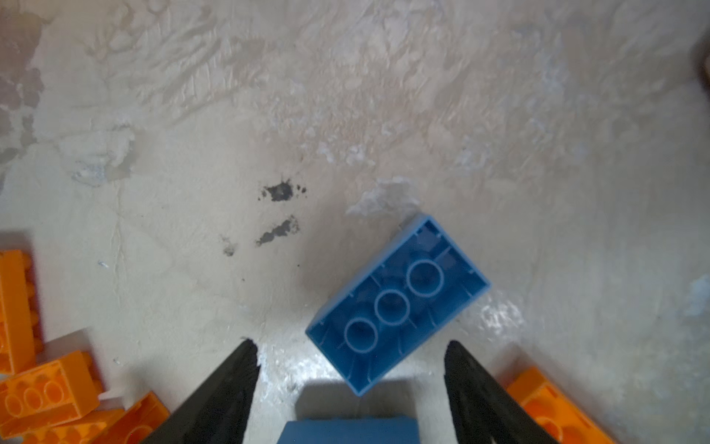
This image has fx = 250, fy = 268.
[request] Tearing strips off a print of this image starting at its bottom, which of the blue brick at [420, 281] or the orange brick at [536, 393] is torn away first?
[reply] the orange brick
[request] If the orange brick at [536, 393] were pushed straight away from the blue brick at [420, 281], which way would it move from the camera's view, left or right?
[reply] right
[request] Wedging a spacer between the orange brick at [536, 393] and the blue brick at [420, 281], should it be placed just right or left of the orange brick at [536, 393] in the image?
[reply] left
